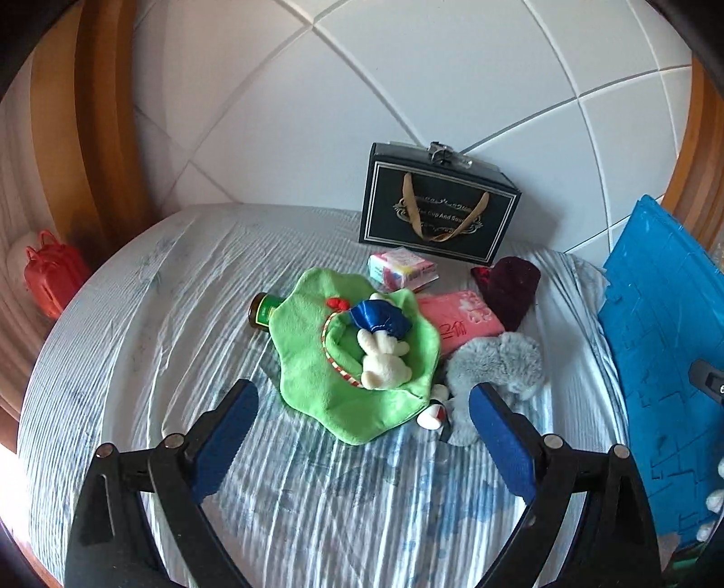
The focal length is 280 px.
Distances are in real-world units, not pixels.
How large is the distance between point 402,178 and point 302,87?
0.290m

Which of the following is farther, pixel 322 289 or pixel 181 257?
pixel 181 257

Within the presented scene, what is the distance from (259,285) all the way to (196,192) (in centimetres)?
40.0

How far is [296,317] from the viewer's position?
1.039 ft

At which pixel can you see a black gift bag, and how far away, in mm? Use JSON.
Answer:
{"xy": [439, 204], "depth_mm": 451}

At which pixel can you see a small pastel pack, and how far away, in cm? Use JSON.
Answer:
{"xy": [401, 269], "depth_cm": 40.0}

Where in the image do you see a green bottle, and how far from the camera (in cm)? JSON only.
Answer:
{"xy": [260, 312], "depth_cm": 32.8}

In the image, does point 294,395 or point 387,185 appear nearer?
point 294,395

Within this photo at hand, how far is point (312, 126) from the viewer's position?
0.484 meters

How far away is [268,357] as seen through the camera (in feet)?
1.101

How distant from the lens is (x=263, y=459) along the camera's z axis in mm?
247

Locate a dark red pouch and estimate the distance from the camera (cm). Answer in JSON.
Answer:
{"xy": [512, 285], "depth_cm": 42.8}

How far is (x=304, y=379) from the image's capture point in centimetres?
29.4

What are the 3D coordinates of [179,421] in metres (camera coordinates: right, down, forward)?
(-0.212, 0.135, 0.254)

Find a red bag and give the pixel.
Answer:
[52, 276]

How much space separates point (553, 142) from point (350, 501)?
0.765 meters

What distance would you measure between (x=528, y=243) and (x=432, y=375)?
1.861 ft

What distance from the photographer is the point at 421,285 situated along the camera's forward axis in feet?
1.373

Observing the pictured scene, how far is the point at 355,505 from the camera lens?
225 mm

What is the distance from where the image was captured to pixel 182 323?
0.350 metres

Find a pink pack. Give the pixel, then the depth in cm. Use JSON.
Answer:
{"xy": [457, 317], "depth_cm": 34.3}

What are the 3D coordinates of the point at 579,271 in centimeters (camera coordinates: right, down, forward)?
(59.5, -9.3, 58.3)

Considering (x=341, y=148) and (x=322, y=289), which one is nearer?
(x=322, y=289)
